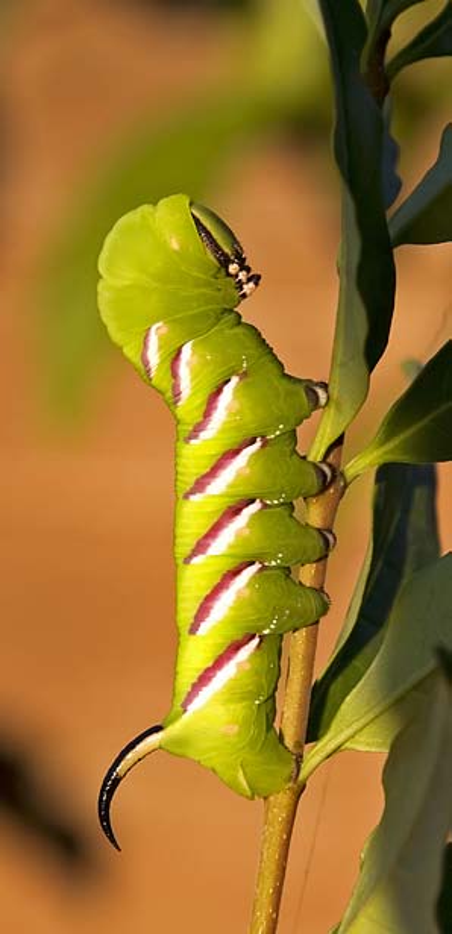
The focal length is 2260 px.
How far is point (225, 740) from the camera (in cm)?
26.3
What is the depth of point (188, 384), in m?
0.273
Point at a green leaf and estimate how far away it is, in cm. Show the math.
Location: (378, 579)
Edge pixels: (311, 740), (430, 464)
Size in pixels = √((430 − 311)² + (740 − 464)²) = 301 px
Real size ≈ 3.5 cm
Distance = focal length × real size ÷ size in pixels = 2260 × 3.5 ÷ 301 = 26.3 cm
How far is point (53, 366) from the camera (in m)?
0.192
